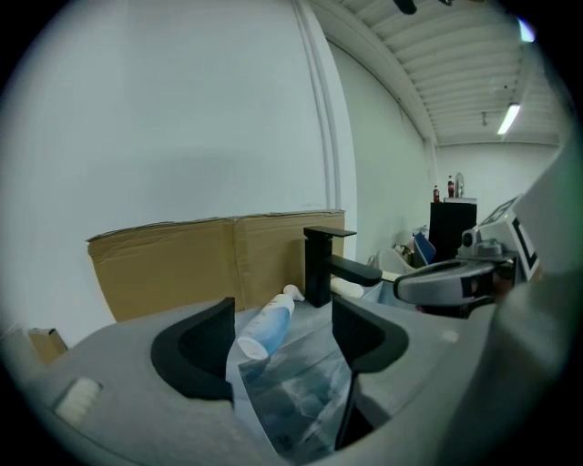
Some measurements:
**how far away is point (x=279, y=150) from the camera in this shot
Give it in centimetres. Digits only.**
31.0

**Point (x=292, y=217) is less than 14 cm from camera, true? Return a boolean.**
False

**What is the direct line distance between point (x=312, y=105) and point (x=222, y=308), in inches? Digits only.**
21.5

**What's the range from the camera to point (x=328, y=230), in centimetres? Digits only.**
24.4

